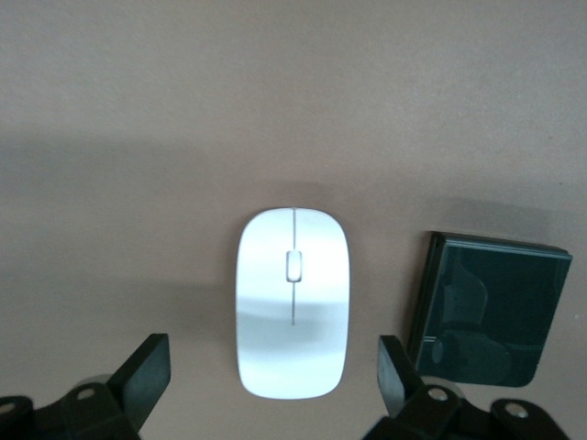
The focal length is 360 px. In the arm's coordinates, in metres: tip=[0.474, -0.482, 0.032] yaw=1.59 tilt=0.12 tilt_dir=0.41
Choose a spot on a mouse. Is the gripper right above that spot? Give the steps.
Mouse: at (292, 258)
Spot straight below the gripper: (274, 340)
Offset right in the picture ≈ 0.010 m
Offset up in the picture ≈ 0.043 m
Picture right, in the arm's axes = (cos(yaw), sin(yaw)) = (cos(1.59), sin(1.59)) = (-0.019, 1.000)
Picture up, in the arm's axes = (-sin(yaw), cos(yaw)) = (-1.000, -0.019)
Move = offset right * picture right + offset up * picture up = 0.010 * (-0.019, 1.000) + 0.043 * (-1.000, -0.019) = (-0.043, 0.009) m
Goal = tip + move = (0.474, -0.482) + (-0.043, 0.009) = (0.431, -0.473) m
Distance to move = sqrt((-0.043)^2 + 0.009^2) = 0.044 m
Lined up (within 0.02 m)? 0.044 >= 0.02, so no
